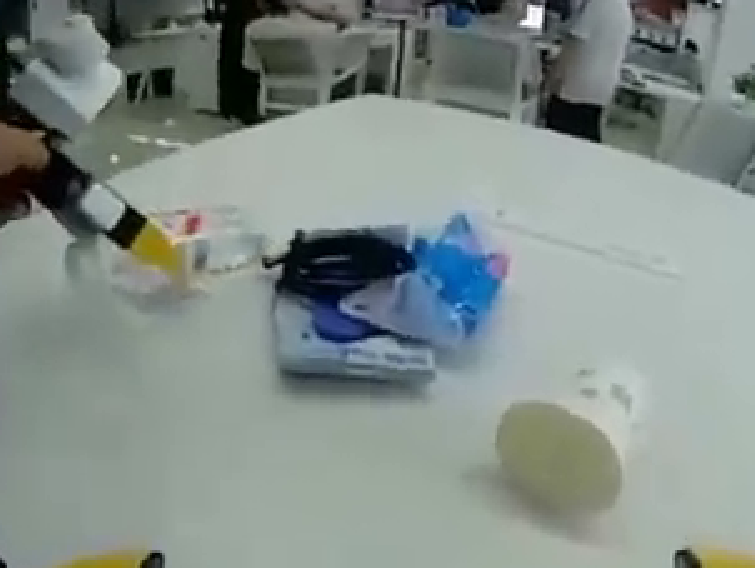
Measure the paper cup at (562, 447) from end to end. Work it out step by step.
Physical span: about 8.1 cm
Edge pixels: (546, 506), (585, 369)
Apparent span = sqrt((585 - 546)^2 + (506 - 369)^2) = 142 px
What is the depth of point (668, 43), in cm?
477.5
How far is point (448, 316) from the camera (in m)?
0.37
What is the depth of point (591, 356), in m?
0.41
